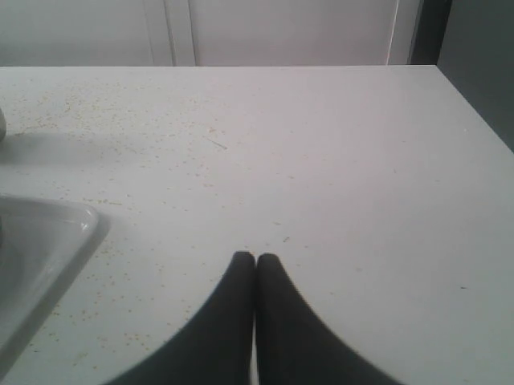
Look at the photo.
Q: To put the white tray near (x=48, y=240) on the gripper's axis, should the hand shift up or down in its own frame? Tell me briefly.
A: Move down.
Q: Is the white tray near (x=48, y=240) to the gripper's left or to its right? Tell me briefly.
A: For the white tray near (x=48, y=240), it's left.
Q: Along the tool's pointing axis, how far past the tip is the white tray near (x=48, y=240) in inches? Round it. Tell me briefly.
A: Something like 9 inches.
